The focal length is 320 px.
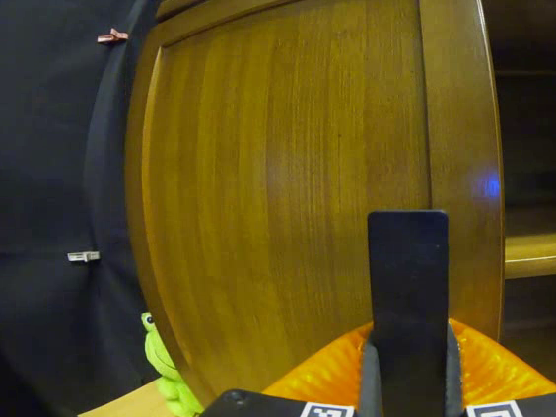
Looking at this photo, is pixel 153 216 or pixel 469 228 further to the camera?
pixel 153 216

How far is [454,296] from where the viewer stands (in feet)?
0.43

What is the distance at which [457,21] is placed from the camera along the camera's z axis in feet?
0.38

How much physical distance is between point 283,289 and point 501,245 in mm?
132

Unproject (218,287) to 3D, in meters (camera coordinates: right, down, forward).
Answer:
(-0.048, 0.064, 0.226)

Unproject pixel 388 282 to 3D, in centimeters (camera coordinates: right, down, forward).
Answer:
(4.2, 3.4, 11.6)

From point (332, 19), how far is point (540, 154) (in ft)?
1.48

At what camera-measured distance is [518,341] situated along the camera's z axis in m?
0.39

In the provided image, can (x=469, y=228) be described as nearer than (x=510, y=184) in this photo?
Yes

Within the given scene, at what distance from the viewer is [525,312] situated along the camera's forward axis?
430mm

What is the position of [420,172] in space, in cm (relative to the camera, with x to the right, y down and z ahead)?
(6.9, -2.0, 14.0)

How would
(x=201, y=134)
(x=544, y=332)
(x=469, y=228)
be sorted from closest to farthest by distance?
(x=469, y=228), (x=201, y=134), (x=544, y=332)

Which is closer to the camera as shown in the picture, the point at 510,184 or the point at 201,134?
the point at 201,134

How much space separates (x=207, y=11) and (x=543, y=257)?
31.5cm

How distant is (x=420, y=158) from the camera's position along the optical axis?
0.14 m

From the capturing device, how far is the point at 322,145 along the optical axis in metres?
0.17

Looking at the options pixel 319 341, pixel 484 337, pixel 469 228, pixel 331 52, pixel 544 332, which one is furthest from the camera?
pixel 544 332

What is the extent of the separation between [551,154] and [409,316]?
0.48m

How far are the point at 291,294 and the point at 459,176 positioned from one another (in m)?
0.13

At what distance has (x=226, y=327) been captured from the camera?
0.23 meters

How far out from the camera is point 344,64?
0.16 meters

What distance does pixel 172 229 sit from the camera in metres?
0.24

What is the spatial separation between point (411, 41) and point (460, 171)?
0.278 feet
